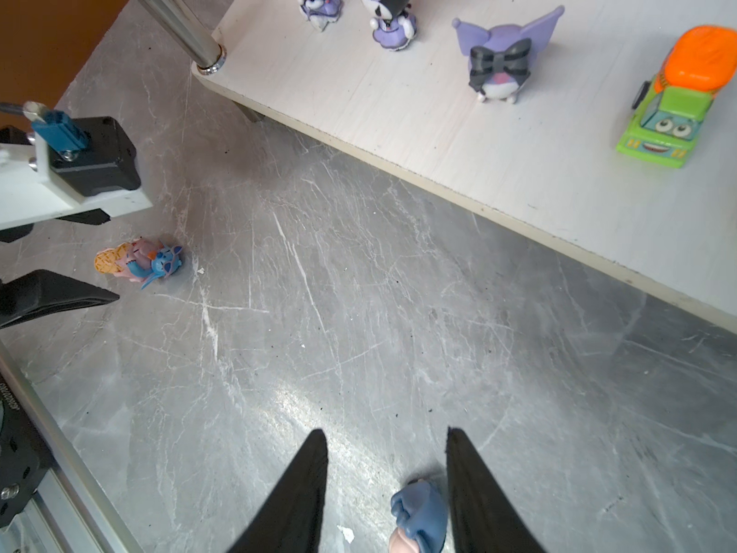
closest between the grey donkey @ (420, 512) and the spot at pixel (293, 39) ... the grey donkey @ (420, 512)
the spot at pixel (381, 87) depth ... 220 mm
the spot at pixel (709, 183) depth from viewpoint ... 143 mm
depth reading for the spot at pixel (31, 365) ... 365 mm
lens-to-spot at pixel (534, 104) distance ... 181 mm
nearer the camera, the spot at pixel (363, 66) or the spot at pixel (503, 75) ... the spot at pixel (503, 75)
